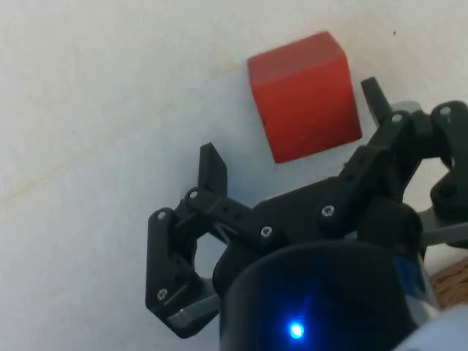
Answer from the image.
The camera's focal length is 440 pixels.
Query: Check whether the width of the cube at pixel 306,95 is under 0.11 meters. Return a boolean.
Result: true
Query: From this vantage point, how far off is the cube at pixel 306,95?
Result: approximately 0.224 meters
